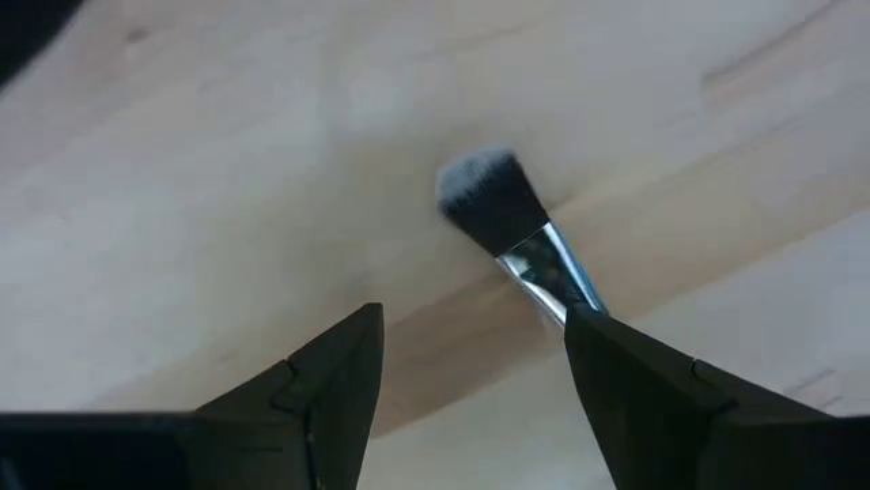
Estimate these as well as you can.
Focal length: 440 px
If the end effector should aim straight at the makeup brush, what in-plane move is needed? About 0.2 centimeters to the right and 2.9 centimeters up.
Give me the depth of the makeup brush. Looks like 11.2 centimeters.
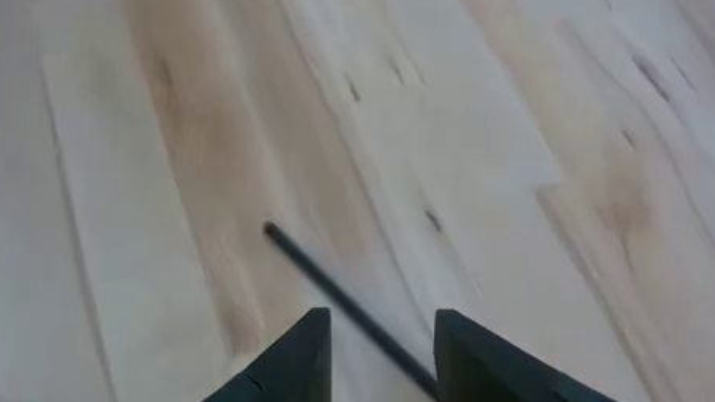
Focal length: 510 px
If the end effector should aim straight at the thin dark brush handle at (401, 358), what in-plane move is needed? About 1.6 centimeters to the right and 6.2 centimeters down.
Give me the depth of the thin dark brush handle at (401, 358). Looks like 20.5 centimeters.
